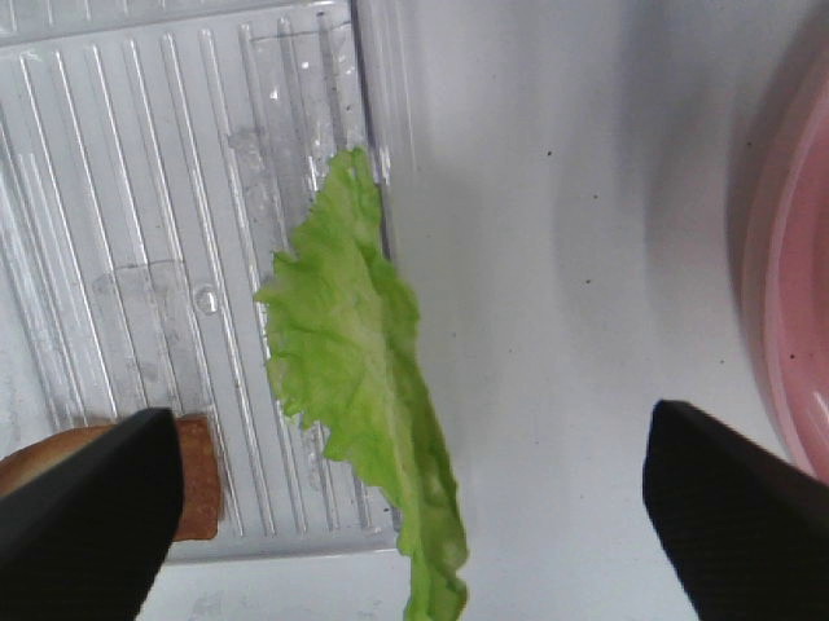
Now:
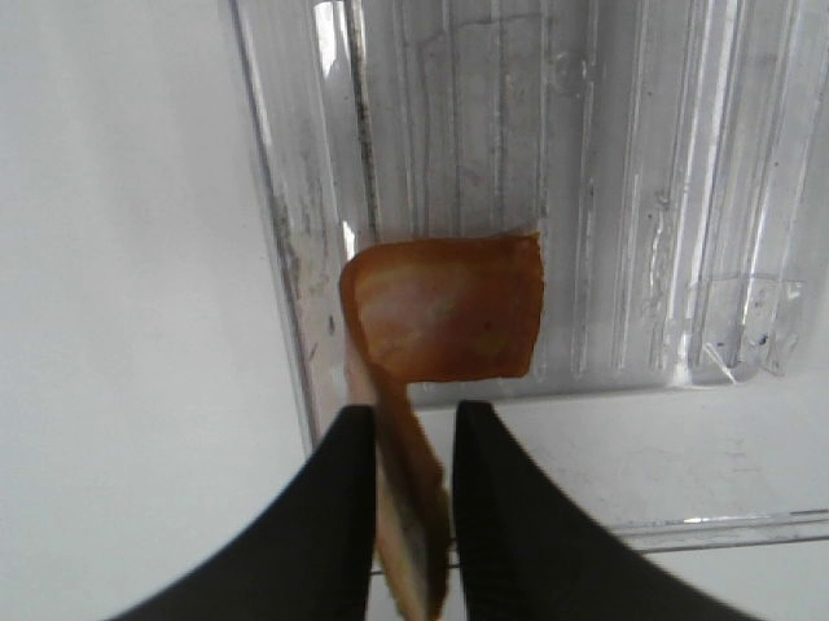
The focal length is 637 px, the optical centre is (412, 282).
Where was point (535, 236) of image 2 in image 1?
[203, 419]
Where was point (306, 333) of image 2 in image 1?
hidden
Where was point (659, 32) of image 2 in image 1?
[265, 270]
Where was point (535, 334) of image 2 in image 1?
[214, 502]
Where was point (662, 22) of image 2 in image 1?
[265, 263]
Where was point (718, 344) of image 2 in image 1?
[384, 510]
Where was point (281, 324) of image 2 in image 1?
hidden
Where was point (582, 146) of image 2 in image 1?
[228, 351]
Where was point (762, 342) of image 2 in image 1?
hidden
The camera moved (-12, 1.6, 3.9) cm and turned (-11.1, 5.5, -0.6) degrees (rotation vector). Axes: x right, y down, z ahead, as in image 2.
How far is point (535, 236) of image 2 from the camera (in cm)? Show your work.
Match in image 1: (203, 419)
Lens distortion: small
Without the rotation = (203, 419) rotated by (11.1, -5.5, 0.6) degrees = (138, 294)
Shift in x = 138 - 535 = -397 px
Pixels from centre = 138 - 412 = -274 px
Depth = (focal length * move right - pixels from centre * move ahead) / shift = (637 * (-12) - (-274) * 3.9) / (-397) = (-7644 - (-1068.6)) / (-397) = -6575.4 / (-397) = 16.6 cm
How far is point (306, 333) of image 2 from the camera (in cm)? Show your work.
Match in image 1: hidden, so can't triangulate
Depth by eye ~ 18.0 cm
